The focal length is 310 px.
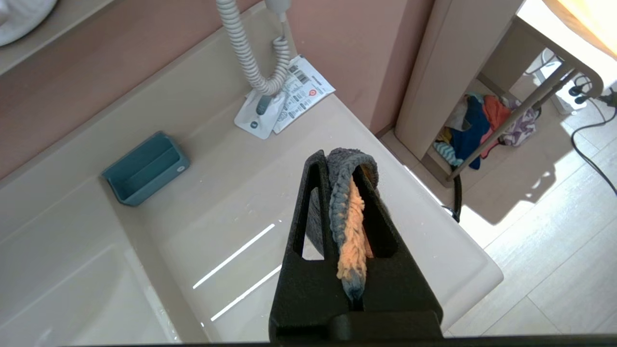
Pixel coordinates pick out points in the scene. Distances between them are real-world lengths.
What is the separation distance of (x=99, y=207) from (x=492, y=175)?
1277 mm

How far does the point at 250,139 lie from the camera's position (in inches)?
21.11

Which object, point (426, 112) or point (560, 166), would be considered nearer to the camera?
point (426, 112)

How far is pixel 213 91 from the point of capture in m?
0.489

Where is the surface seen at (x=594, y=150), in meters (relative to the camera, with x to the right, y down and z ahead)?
(1.108, -0.097, 1.190)

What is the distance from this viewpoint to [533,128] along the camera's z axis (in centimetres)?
116.8

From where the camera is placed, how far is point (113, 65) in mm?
380

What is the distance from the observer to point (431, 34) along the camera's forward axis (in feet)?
2.374

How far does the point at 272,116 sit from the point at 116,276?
0.346 m

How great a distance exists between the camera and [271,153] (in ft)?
1.712

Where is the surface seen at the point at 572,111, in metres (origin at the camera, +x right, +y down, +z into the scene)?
(1.064, -0.258, 1.236)

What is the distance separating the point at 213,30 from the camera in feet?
1.388

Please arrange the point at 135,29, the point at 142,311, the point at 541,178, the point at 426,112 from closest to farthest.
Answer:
the point at 135,29 → the point at 142,311 → the point at 426,112 → the point at 541,178

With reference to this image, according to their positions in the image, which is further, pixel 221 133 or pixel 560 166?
pixel 560 166

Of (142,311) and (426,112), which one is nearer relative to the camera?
(142,311)

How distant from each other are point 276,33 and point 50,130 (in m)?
0.336

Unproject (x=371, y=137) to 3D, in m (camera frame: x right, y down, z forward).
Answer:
(0.100, -0.061, 0.497)

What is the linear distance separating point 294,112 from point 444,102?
20.35 inches

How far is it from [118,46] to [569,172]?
147.1cm

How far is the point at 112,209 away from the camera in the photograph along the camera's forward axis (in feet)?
1.447

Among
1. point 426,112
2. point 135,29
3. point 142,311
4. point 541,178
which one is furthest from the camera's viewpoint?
point 541,178

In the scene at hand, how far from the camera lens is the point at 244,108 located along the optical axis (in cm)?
53.0

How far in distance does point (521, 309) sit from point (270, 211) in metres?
1.060
